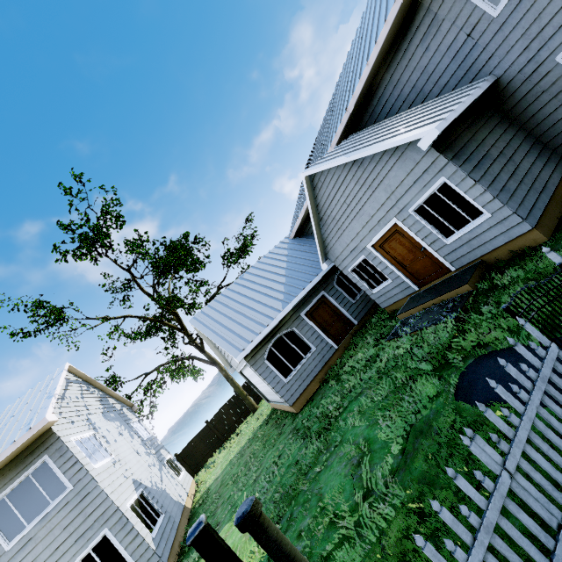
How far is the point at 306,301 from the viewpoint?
13.2m

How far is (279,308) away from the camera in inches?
489

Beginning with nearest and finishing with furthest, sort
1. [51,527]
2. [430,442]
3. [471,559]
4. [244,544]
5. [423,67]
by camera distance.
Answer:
1. [471,559]
2. [430,442]
3. [244,544]
4. [423,67]
5. [51,527]

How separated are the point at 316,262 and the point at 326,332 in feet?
11.7

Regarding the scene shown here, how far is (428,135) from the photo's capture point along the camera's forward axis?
5926 mm

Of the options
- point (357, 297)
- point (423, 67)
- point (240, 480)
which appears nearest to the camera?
point (423, 67)

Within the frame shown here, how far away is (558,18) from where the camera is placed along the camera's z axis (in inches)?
231

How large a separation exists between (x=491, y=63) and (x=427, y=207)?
3.76 m

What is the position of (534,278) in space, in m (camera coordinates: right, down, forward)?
(4.92, -0.04, 5.45)

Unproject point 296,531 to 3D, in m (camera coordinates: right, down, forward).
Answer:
(0.29, 4.77, 5.35)

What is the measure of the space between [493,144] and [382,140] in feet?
8.58

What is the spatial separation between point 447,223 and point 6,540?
15.3 metres

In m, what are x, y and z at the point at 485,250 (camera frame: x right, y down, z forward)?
(5.07, -0.75, 6.98)

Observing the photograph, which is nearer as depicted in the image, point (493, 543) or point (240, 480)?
point (493, 543)

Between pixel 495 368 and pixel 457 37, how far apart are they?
801 cm

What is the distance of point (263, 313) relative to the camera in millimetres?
12633

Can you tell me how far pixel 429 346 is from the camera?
6.27 meters

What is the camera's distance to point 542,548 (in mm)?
2512

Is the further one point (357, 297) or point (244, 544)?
point (357, 297)

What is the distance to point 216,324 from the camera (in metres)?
13.5

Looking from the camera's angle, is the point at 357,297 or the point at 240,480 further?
the point at 357,297

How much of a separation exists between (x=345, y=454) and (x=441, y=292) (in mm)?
4840

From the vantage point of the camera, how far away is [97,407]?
45.8 feet
